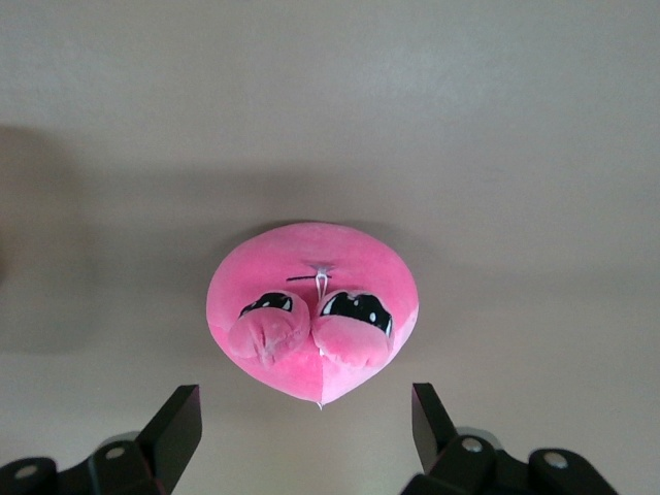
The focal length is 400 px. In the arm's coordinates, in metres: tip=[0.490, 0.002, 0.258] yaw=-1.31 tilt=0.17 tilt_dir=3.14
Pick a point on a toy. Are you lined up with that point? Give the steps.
Toy: pixel (312, 303)
Where the gripper would land: (324, 275)
Error right in the image ≈ -0.007 m
Error up in the image ≈ -0.012 m
Image right, in the arm's axes = (cos(yaw), sin(yaw)) = (cos(-1.31), sin(-1.31)) = (0.258, -0.966)
Image up, in the arm's axes = (-sin(yaw), cos(yaw)) = (0.966, 0.258)
Move = error right * image right + error up * image up = -0.007 * (0.258, -0.966) + (-0.012) * (0.966, 0.258) = (-0.013, 0.004) m
Goal = tip + move = (0.490, 0.002) + (-0.013, 0.004) = (0.477, 0.006) m
Distance to move = sqrt((-0.013)^2 + 0.004^2) = 0.014 m
Lined up (within 0.02 m)? 0.014 < 0.02, so yes
